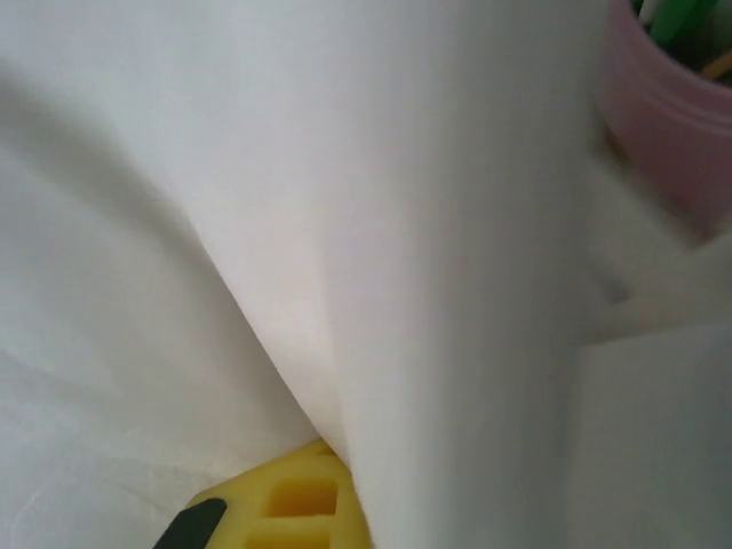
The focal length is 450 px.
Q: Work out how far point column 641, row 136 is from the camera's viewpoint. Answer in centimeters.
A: 18.1cm
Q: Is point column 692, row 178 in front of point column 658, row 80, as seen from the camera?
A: no
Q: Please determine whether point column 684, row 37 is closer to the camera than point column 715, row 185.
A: yes
